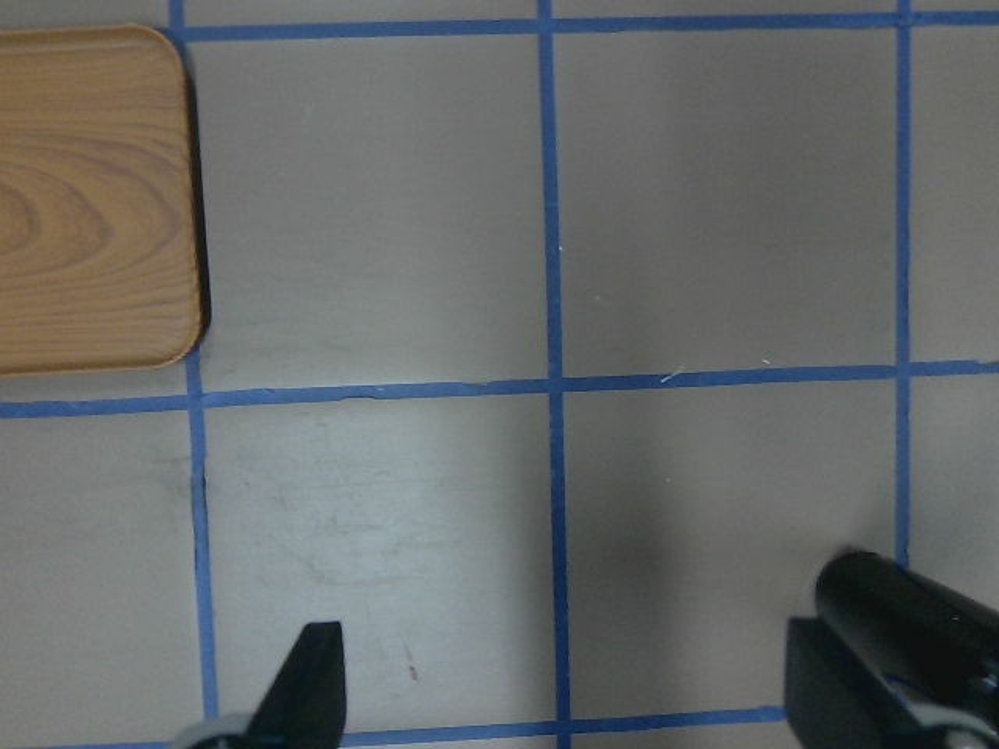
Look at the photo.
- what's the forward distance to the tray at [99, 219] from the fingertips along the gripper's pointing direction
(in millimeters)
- 327 millimeters.
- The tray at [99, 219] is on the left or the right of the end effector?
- Left.
